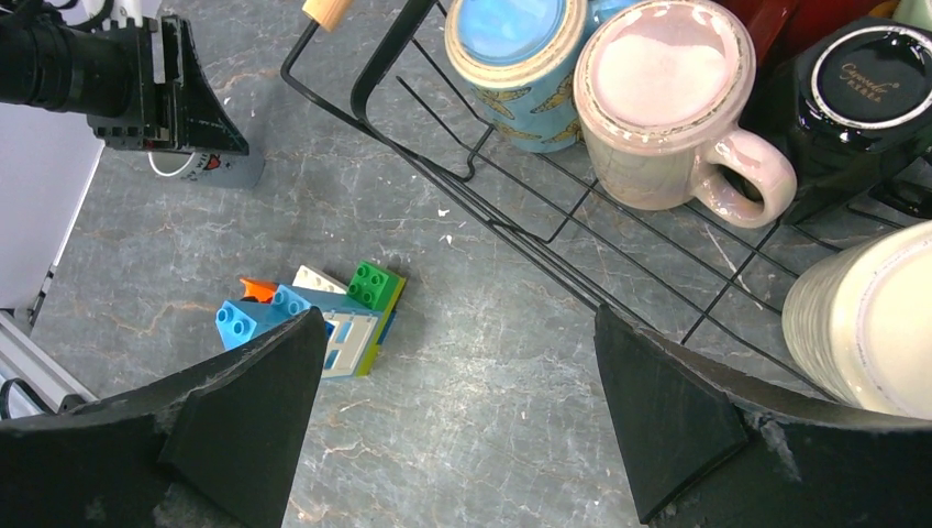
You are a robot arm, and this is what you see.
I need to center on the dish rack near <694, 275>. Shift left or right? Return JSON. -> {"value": "right"}
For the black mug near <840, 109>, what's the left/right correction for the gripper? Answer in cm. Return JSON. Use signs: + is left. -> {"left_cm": -16.8}
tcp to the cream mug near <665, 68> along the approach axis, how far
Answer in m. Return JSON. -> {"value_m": 0.139}
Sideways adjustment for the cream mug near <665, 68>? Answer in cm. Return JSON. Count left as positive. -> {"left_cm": -10.0}
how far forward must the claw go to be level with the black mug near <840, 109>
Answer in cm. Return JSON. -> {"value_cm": 10.3}
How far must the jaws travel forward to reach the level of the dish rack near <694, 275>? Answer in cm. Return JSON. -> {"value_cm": 12.7}
